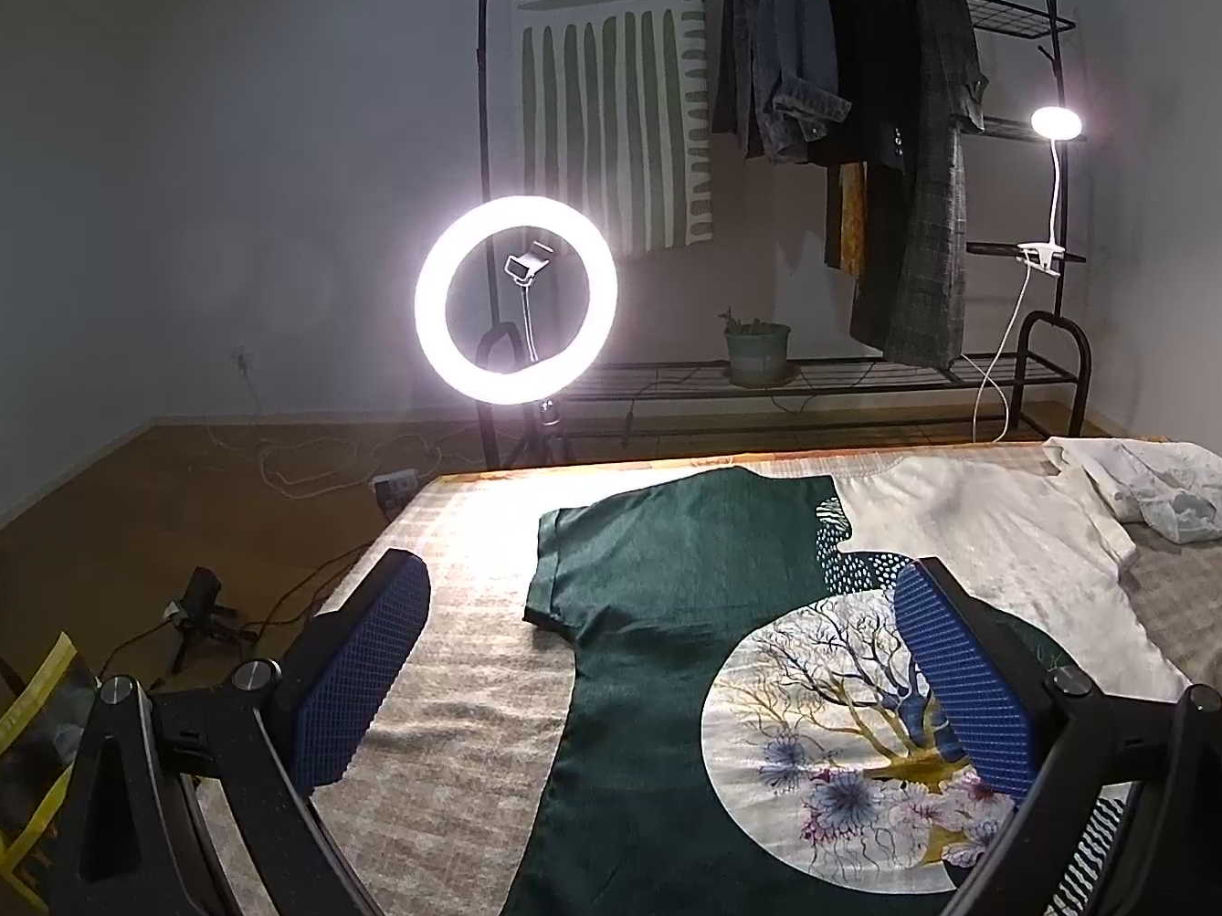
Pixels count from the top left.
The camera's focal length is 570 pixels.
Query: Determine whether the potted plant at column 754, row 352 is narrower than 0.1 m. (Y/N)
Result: N
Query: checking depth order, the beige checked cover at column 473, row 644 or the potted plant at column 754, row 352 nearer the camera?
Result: The beige checked cover is the nearer one.
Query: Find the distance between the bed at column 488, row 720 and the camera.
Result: About 35 cm from the camera.
